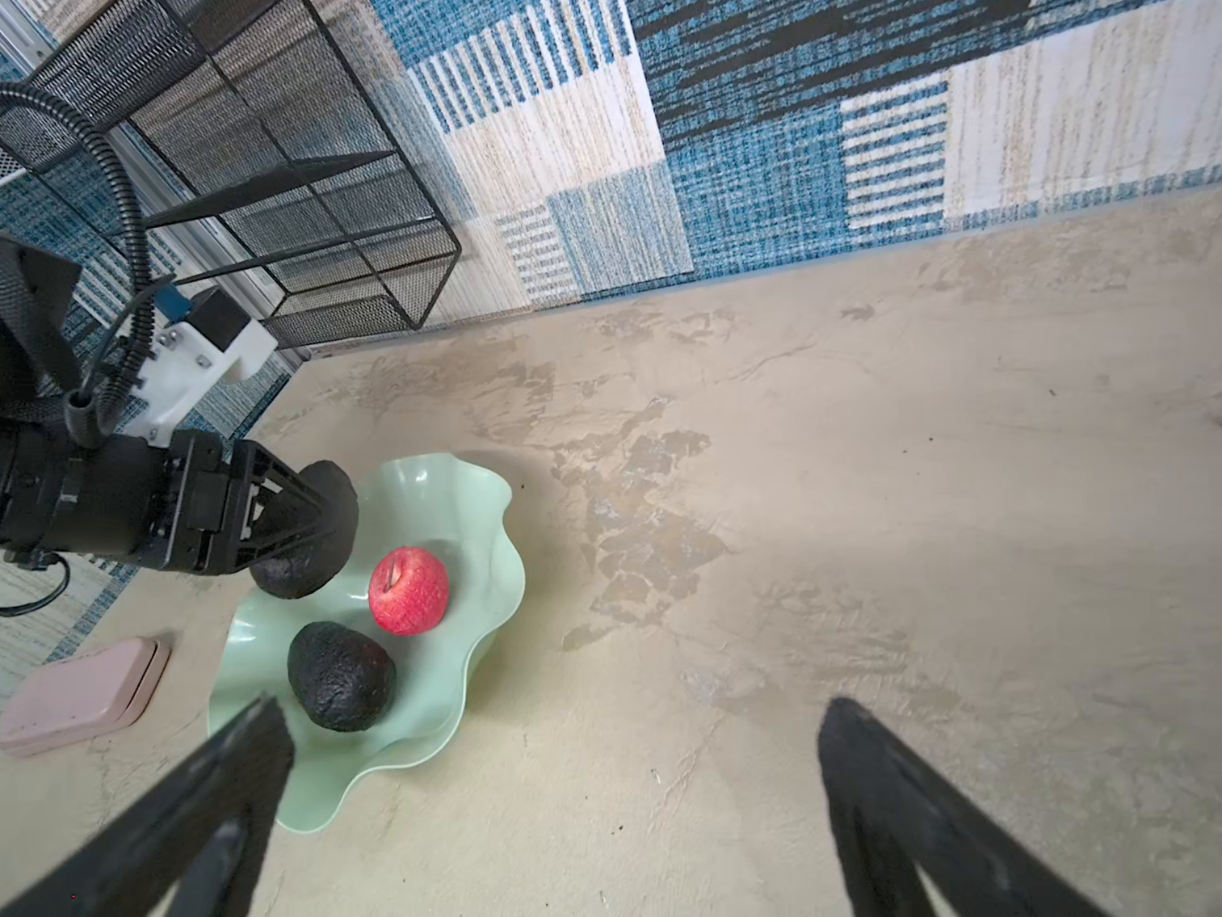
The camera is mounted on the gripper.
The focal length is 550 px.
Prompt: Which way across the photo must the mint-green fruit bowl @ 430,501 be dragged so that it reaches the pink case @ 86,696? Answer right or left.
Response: left

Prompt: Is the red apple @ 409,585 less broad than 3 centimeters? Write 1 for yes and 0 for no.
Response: 0

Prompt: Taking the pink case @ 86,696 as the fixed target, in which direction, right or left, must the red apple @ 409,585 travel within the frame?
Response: left

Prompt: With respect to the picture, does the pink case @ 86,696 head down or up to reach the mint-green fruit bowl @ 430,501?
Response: up

